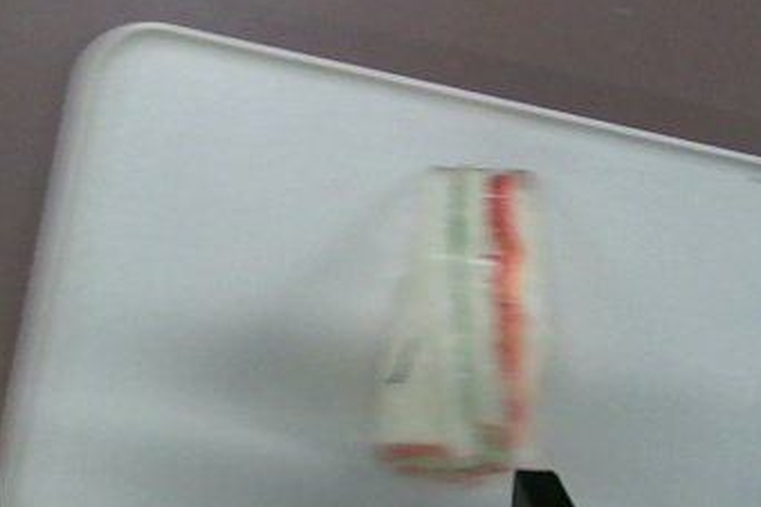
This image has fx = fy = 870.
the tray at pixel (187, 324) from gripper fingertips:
10 in
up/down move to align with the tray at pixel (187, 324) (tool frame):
2 in down
